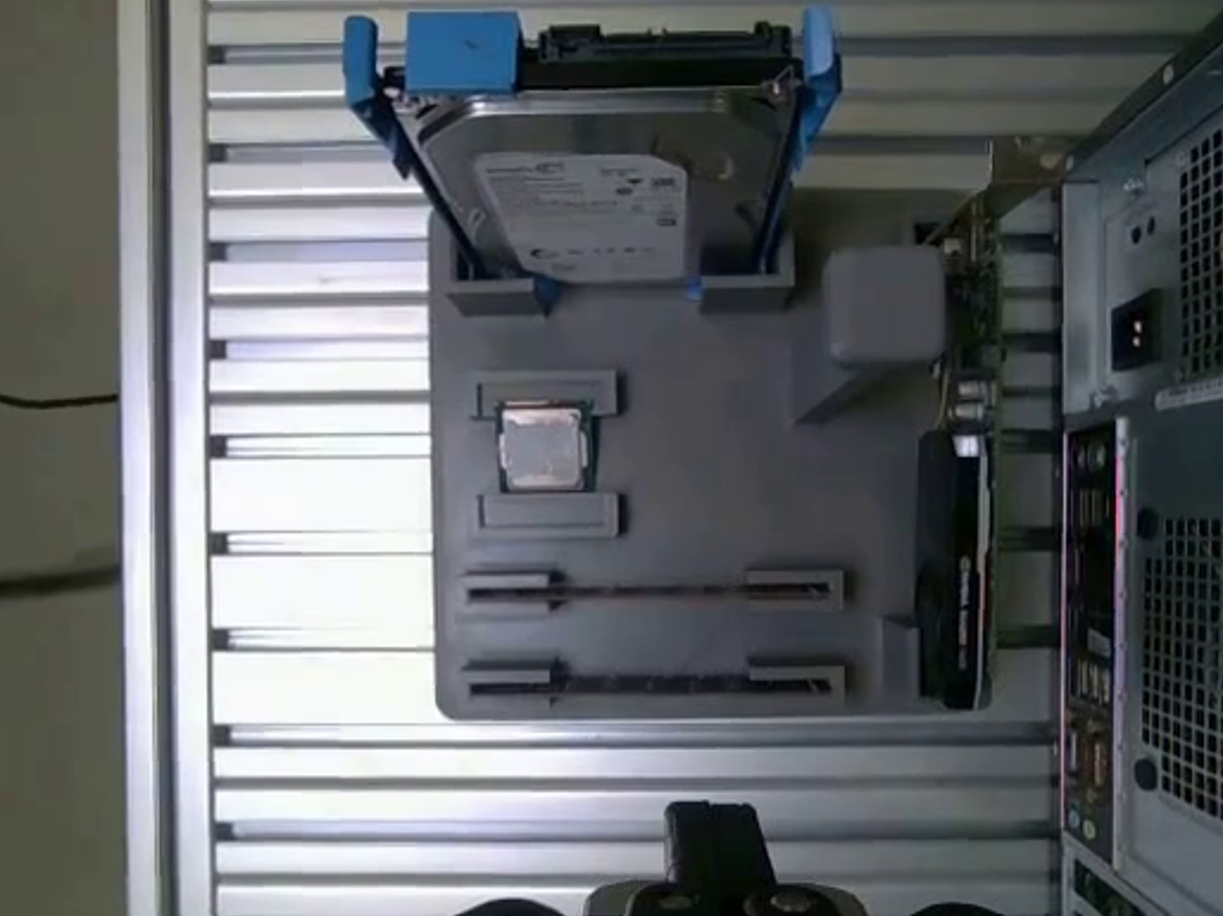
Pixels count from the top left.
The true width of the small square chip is 35mm.
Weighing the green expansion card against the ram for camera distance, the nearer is the green expansion card.
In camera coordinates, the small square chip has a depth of 362mm.
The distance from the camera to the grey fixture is 370mm.
